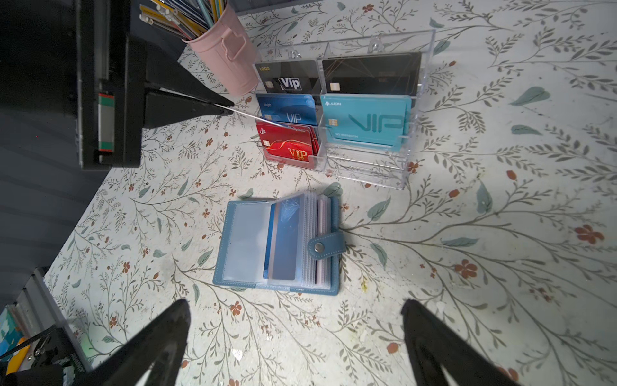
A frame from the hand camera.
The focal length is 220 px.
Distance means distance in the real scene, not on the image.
[request] What's the length of the vector from pixel 548,212 to pixel 250,206?
[reply] 11.9 inches
[request] What's the camera's distance to pixel 184,328?
[reply] 3.5 inches
[request] Distance from pixel 369,13 to pixel 184,328?
[reply] 18.1 inches
[request] depth from camera for pixel 369,13
[reply] 14.3 inches
[request] Please tell me whether pixel 436,269 or pixel 250,206 is farther from the camera.
[reply] pixel 250,206
[request] Can you tell how far pixel 548,212 is from the camera?
[reply] 7.4 inches
